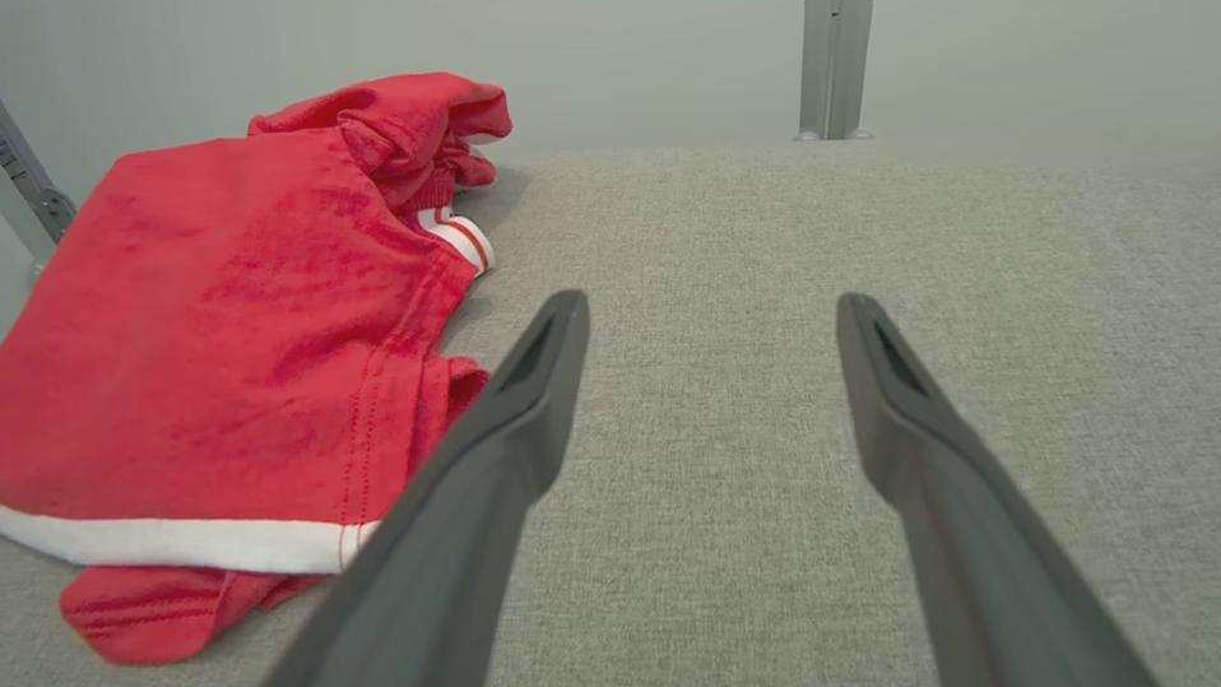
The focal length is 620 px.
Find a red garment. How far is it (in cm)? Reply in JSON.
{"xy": [191, 431], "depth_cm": 19.7}
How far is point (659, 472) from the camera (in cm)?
21.6
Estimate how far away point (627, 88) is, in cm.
74.8
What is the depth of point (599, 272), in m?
0.311
